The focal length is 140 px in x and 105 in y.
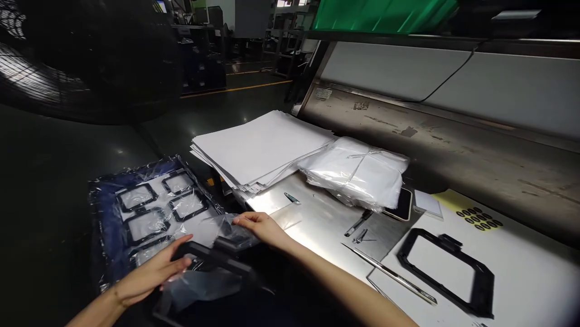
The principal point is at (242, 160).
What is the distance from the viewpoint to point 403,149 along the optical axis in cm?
51.3

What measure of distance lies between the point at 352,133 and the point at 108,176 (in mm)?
1068

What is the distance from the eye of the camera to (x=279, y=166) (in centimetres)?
46.6

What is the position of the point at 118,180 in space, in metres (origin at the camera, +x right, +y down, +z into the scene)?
(-0.560, 0.122, 0.649)

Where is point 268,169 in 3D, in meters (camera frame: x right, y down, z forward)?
(0.081, 0.038, 0.452)

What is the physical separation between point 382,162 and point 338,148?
0.128 m

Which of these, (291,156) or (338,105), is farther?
(338,105)

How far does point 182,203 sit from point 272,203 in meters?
0.433

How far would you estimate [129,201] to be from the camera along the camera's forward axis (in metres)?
0.627

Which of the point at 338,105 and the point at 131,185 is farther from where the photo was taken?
the point at 131,185

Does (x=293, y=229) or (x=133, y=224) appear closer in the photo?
(x=293, y=229)

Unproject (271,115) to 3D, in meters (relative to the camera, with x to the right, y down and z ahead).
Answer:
(0.150, -0.302, 0.729)

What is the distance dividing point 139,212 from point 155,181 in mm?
188

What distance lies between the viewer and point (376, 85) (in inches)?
17.90

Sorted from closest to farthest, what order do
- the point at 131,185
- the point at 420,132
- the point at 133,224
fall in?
the point at 420,132, the point at 133,224, the point at 131,185

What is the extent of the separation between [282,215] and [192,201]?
1.406ft

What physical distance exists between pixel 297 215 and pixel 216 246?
24.1 cm

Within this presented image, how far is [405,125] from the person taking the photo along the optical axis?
0.466 meters

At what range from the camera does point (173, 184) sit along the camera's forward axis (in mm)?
704

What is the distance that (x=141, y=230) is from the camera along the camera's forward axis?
1.837 feet

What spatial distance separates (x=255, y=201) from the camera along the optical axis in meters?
0.416

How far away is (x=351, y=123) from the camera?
0.572 meters

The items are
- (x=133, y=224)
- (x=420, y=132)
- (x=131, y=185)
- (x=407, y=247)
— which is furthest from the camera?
(x=131, y=185)
